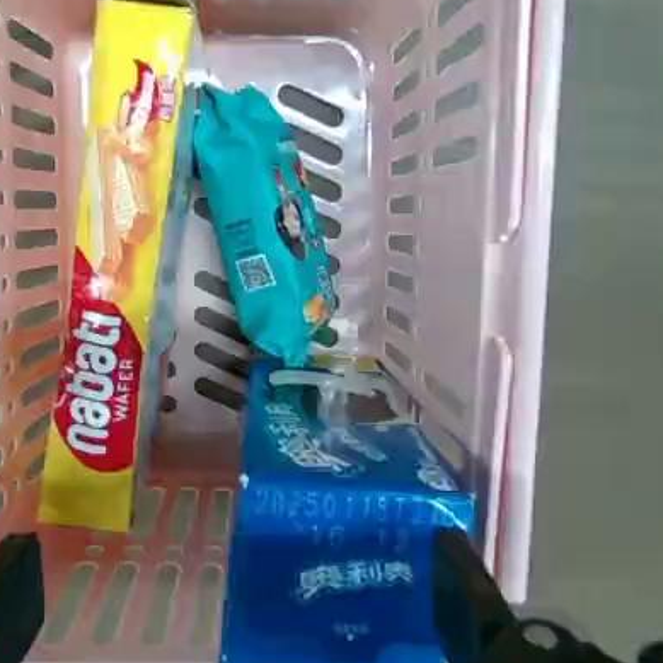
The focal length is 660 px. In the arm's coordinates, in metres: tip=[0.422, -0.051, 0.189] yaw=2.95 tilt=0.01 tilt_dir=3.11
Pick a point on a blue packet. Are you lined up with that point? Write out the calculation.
Blue packet: pixel (345, 546)
Going straight down, the gripper lands at: (243, 519)
Error right in the picture ≈ 0.025 m
Error up in the picture ≈ -0.006 m
Picture right, in the arm's axes = (cos(yaw), sin(yaw)) = (cos(2.95), sin(2.95)) = (-0.982, 0.190)
Picture up, in the arm's axes = (-sin(yaw), cos(yaw)) = (-0.190, -0.982)
Move = error right × picture right + error up × picture up = 0.025 × (-0.982, 0.190) + (-0.006) × (-0.190, -0.982) = (-0.023, 0.011) m
Target = tip + move = (0.422, -0.051) + (-0.023, 0.011) = (0.399, -0.040) m
Distance to move = √((-0.023)² + 0.011²) = 0.025 m
Lined up (within 0.02 m)? 0.025 ≥ 0.02, so no
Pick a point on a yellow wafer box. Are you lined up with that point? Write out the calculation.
Yellow wafer box: pixel (115, 334)
Going straight down, the gripper lands at: (243, 519)
Error right in the picture ≈ -0.049 m
Error up in the picture ≈ 0.034 m
Picture right, in the arm's axes = (cos(yaw), sin(yaw)) = (cos(2.95), sin(2.95)) = (-0.982, 0.190)
Picture up, in the arm's axes = (-sin(yaw), cos(yaw)) = (-0.190, -0.982)
Move = error right × picture right + error up × picture up = -0.049 × (-0.982, 0.190) + 0.034 × (-0.190, -0.982) = (0.042, -0.043) m
Target = tip + move = (0.422, -0.051) + (0.042, -0.043) = (0.464, -0.094) m
Distance to move = √(0.042² + (-0.043)²) = 0.060 m
Lined up (within 0.02 m)? 0.060 ≥ 0.02, so no
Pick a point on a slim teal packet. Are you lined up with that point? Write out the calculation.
Slim teal packet: pixel (263, 224)
Going straight down, the gripper lands at: (243, 519)
Error right in the picture ≈ 0.004 m
Error up in the picture ≈ 0.073 m
Picture right, in the arm's axes = (cos(yaw), sin(yaw)) = (cos(2.95), sin(2.95)) = (-0.982, 0.190)
Picture up, in the arm's axes = (-sin(yaw), cos(yaw)) = (-0.190, -0.982)
Move = error right × picture right + error up × picture up = 0.004 × (-0.982, 0.190) + 0.073 × (-0.190, -0.982) = (-0.018, -0.071) m
Target = tip + move = (0.422, -0.051) + (-0.018, -0.071) = (0.404, -0.122) m
Distance to move = √((-0.018)² + (-0.071)²) = 0.073 m
Lined up (within 0.02 m)? 0.073 ≥ 0.02, so no
